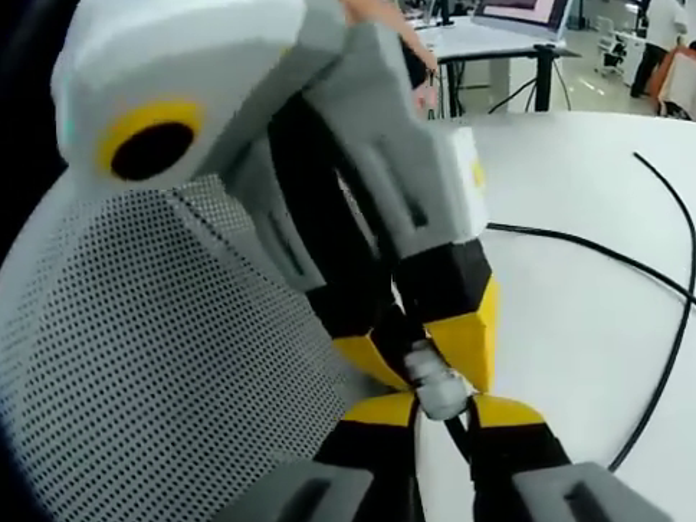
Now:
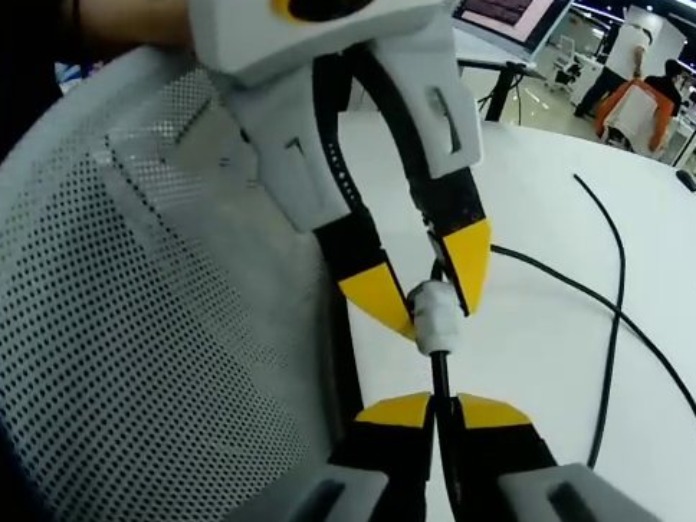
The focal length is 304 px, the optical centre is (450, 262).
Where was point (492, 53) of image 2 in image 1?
[519, 41]
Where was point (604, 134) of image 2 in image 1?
[662, 110]
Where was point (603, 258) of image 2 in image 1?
[672, 240]
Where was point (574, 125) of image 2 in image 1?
[632, 107]
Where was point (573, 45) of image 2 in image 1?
[610, 24]
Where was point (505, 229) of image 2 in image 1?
[563, 220]
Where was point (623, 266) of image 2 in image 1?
[694, 246]
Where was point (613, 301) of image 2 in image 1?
[684, 285]
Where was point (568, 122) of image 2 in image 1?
[627, 105]
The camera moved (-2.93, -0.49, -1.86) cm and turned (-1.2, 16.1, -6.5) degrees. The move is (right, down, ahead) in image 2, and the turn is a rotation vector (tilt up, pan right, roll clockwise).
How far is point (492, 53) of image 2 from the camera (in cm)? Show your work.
Same point in image 1: (519, 41)
Lens distortion: too large to triangulate
Depth ≈ 42.6 cm
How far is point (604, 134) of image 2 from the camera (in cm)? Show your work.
Same point in image 1: (662, 110)
Lens distortion: too large to triangulate
Depth ≈ 270.6 cm
